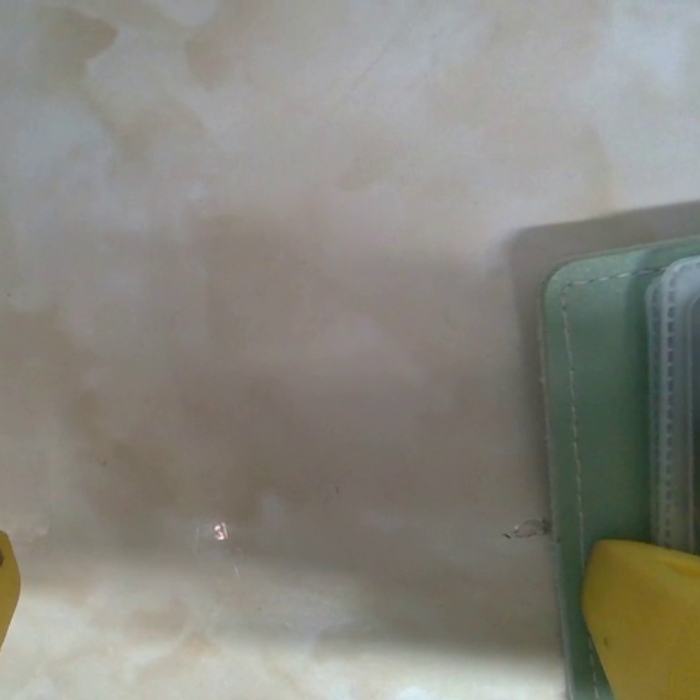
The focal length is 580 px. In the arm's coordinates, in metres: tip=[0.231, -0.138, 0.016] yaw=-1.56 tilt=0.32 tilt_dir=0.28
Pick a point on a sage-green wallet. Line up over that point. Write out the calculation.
Sage-green wallet: pixel (594, 324)
Spot straight below the gripper: (303, 542)
Offset right in the image ≈ 0.043 m
Offset up in the image ≈ 0.040 m
Image right, in the arm's axes = (cos(yaw), sin(yaw)) = (cos(-1.56), sin(-1.56)) = (0.011, -1.000)
Image up, in the arm's axes = (-sin(yaw), cos(yaw)) = (1.000, 0.011)
Move = offset right × image right + offset up × image up = 0.043 × (0.011, -1.000) + 0.040 × (1.000, 0.011) = (0.040, -0.043) m
New position = tip + move = (0.231, -0.138) + (0.040, -0.043) = (0.271, -0.181) m
Distance to move = √(0.040² + (-0.043)²) = 0.059 m
Lined up before the move (within 0.02 m)? 0.059 ≥ 0.02, so no
